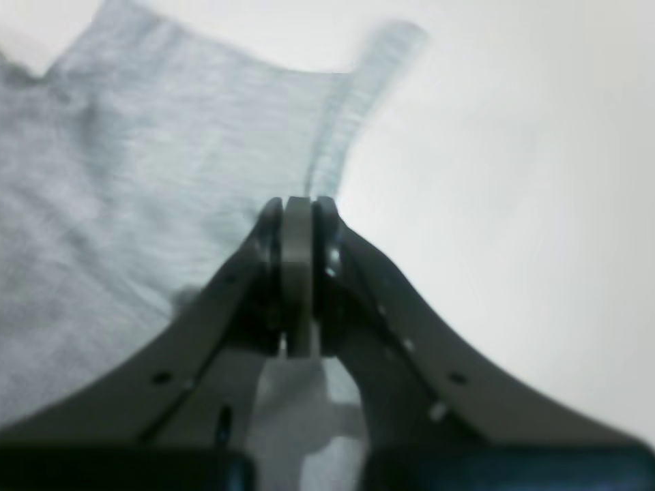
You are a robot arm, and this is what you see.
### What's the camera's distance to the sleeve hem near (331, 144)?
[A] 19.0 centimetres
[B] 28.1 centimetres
[A] 19.0 centimetres

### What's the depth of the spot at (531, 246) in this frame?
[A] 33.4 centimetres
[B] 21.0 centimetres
[B] 21.0 centimetres

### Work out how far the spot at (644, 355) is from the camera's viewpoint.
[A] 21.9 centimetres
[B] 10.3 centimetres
[A] 21.9 centimetres

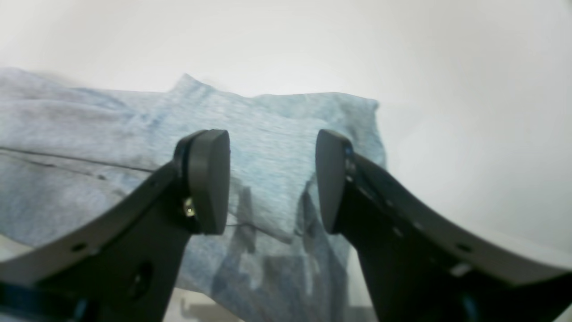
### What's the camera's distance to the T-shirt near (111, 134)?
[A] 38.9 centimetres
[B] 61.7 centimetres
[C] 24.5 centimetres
[C] 24.5 centimetres

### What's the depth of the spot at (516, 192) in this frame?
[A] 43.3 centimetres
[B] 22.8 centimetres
[B] 22.8 centimetres

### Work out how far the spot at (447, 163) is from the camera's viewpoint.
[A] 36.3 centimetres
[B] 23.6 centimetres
[B] 23.6 centimetres

